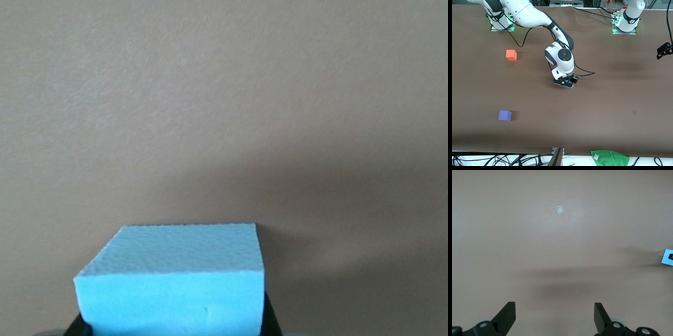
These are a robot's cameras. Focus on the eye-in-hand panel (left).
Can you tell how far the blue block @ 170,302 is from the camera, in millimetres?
Approximately 125 millimetres.

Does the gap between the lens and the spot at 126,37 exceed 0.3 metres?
No.

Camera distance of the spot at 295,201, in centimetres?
Approximately 17.6 centimetres.

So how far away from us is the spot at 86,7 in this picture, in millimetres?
Approximately 174 millimetres.

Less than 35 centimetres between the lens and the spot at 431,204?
Yes.

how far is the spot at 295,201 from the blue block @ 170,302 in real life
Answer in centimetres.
Approximately 7.5 centimetres.

